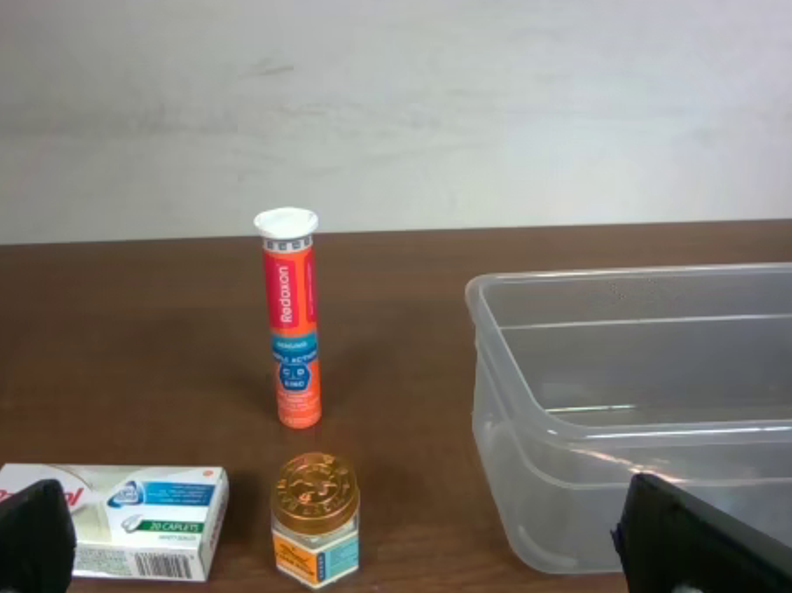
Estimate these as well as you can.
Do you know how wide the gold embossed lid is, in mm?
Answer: Roughly 37 mm
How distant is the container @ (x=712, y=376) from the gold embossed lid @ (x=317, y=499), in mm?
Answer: Roughly 268 mm
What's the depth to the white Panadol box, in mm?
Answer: Roughly 266 mm
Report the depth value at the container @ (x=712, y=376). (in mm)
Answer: Roughly 354 mm
